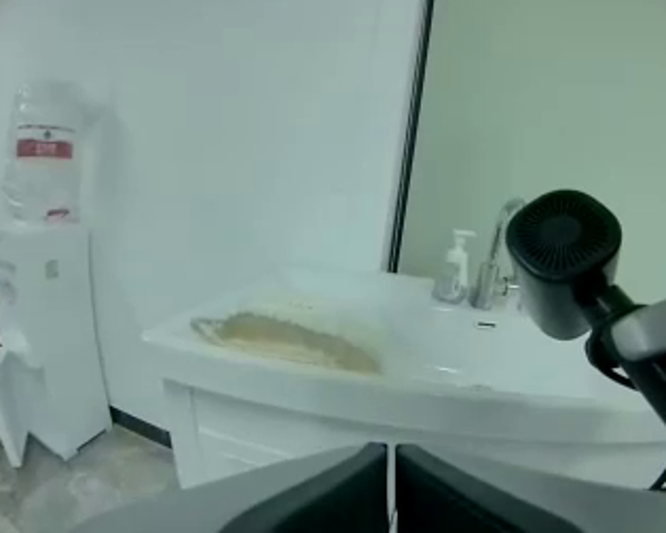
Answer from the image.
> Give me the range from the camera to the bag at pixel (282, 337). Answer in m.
0.438
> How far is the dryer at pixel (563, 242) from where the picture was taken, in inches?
6.3
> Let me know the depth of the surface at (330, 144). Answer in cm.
79.9
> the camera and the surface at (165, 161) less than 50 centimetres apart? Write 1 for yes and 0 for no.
0
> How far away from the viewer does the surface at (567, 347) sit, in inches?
23.1
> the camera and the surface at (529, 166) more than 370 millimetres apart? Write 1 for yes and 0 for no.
1
